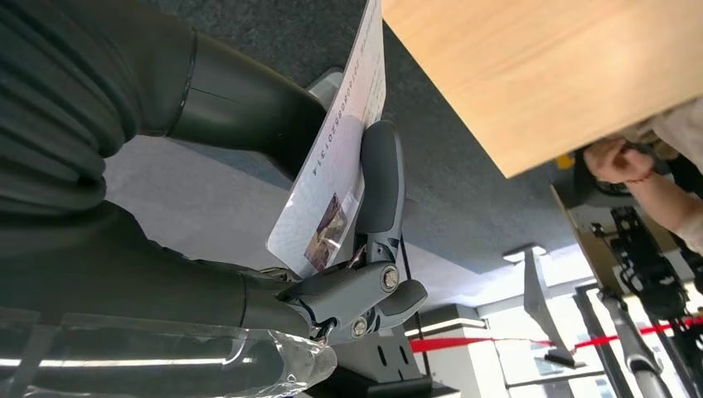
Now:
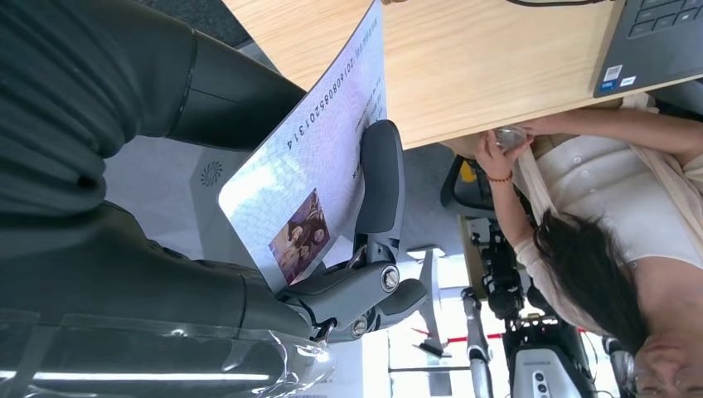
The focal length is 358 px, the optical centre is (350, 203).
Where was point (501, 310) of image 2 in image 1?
[664, 309]
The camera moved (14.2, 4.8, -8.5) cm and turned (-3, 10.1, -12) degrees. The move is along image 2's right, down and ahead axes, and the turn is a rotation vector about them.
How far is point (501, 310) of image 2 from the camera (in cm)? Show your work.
Same point in image 1: (664, 309)
Lens distortion: small
With the camera's turn undone = (664, 309) rotated by (3, -10.1, 12) degrees = (541, 326)
Parallax in x = 541 - 501 = 40 px
Pixels from centre = 541 - 350 = 191 px
Depth = (focal length * move right - pixels from centre * move ahead) / parallax = (358 * 14.2 - 191 * (-8.5)) / 40 = (5083.6 - (-1623.5)) / 40 = 6707.1 / 40 = 167.7 cm
